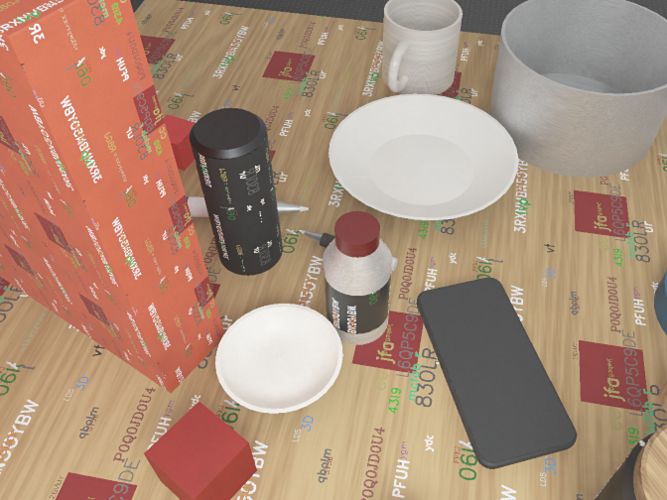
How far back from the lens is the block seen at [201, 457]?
39.4 centimeters
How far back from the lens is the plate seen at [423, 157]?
62.1 centimeters
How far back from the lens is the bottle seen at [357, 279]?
43.5 centimeters
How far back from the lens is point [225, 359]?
47.1 centimeters
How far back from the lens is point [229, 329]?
48.1 centimeters
